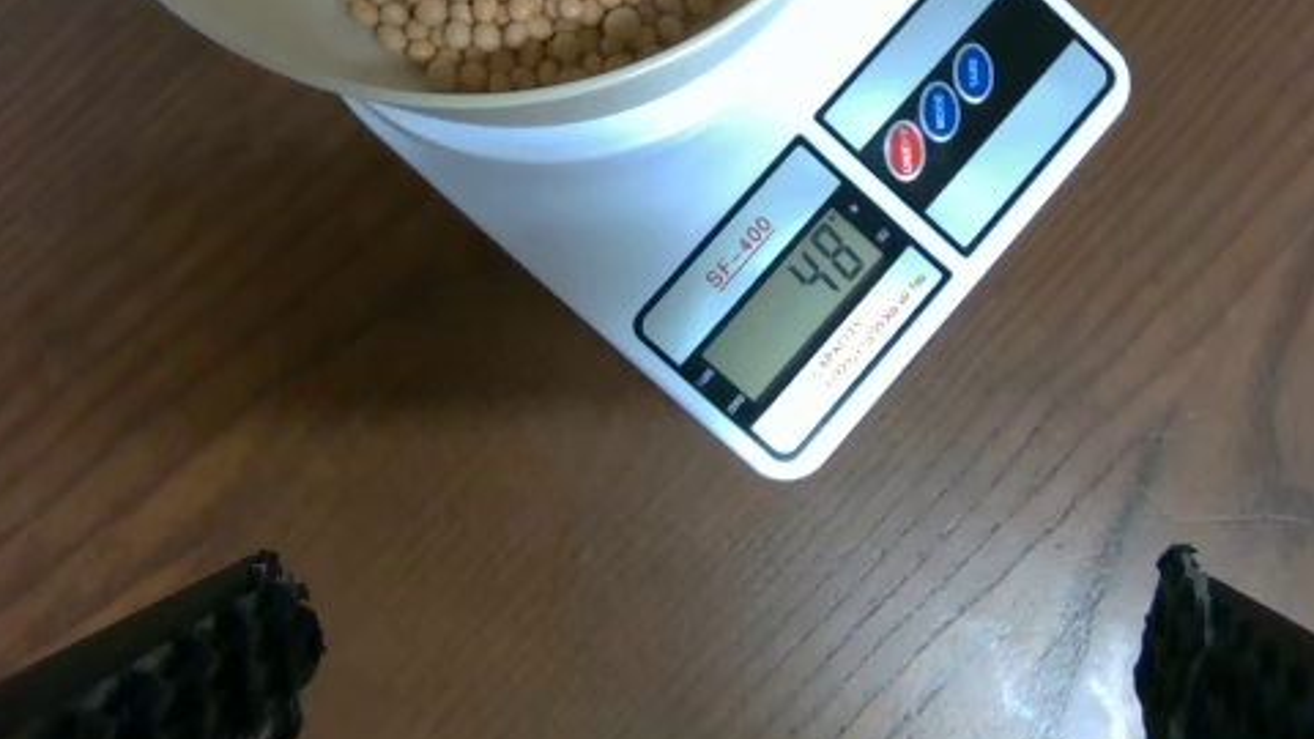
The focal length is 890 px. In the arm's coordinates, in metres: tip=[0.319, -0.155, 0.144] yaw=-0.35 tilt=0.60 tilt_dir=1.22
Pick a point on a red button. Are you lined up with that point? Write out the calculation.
Red button: pixel (902, 138)
Going straight down, the gripper lands at: (732, 506)
Gap right in the picture ≈ 0.046 m
Gap up in the picture ≈ 0.100 m
Picture right, in the arm's axes = (cos(yaw), sin(yaw)) = (cos(-0.35), sin(-0.35)) = (0.939, -0.343)
Picture up, in the arm's axes = (-sin(yaw), cos(yaw)) = (0.343, 0.939)
Move = gap right × picture right + gap up × picture up = 0.046 × (0.939, -0.343) + 0.100 × (0.343, 0.939) = (0.077, 0.078) m
Target = tip + move = (0.319, -0.155) + (0.077, 0.078) = (0.396, -0.077) m
Distance to move = √(0.077² + 0.078²) = 0.110 m
Lined up (within 0.02 m)? 0.110 ≥ 0.02, so no
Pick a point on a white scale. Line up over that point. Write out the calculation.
White scale: pixel (767, 250)
Going straight down, the gripper lands at: (732, 506)
Gap right in the picture ≈ 0.009 m
Gap up in the picture ≈ 0.068 m
Picture right, in the arm's axes = (cos(yaw), sin(yaw)) = (cos(-0.35), sin(-0.35)) = (0.939, -0.343)
Picture up, in the arm's axes = (-sin(yaw), cos(yaw)) = (0.343, 0.939)
Move = gap right × picture right + gap up × picture up = 0.009 × (0.939, -0.343) + 0.068 × (0.343, 0.939) = (0.032, 0.061) m
Target = tip + move = (0.319, -0.155) + (0.032, 0.061) = (0.351, -0.094) m
Distance to move = √(0.032² + 0.061²) = 0.069 m
Lined up before the move (within 0.02 m)? 0.069 ≥ 0.02, so no
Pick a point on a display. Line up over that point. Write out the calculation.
Display: pixel (828, 266)
Going straight down, the gripper lands at: (732, 506)
Gap right in the picture ≈ 0.025 m
Gap up in the picture ≈ 0.065 m
Picture right, in the arm's axes = (cos(yaw), sin(yaw)) = (cos(-0.35), sin(-0.35)) = (0.939, -0.343)
Picture up, in the arm's axes = (-sin(yaw), cos(yaw)) = (0.343, 0.939)
Move = gap right × picture right + gap up × picture up = 0.025 × (0.939, -0.343) + 0.065 × (0.343, 0.939) = (0.046, 0.052) m
Target = tip + move = (0.319, -0.155) + (0.046, 0.052) = (0.365, -0.103) m
Distance to move = √(0.046² + 0.052²) = 0.069 m
Lined up before the move (within 0.02 m)? 0.069 ≥ 0.02, so no
